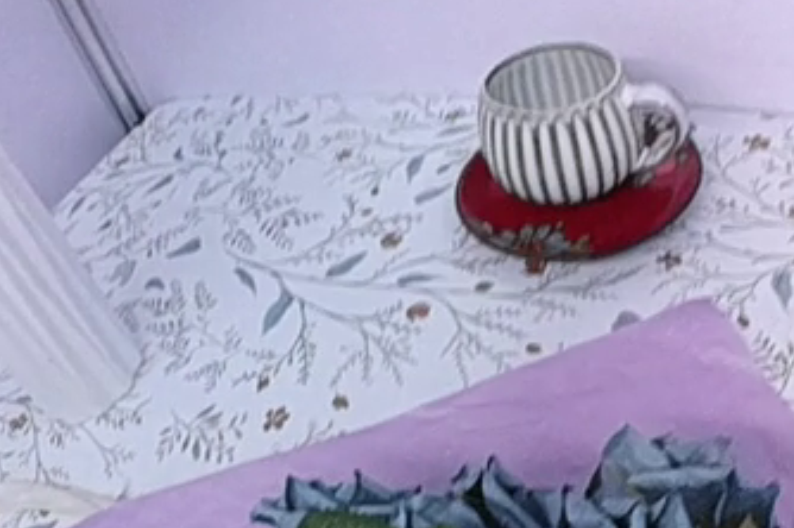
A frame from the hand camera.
The camera defines the axes x right, y down, z forward. What's the position of the grey striped mug relative to it in cm? Answer: [8.8, -9.2, 44.4]
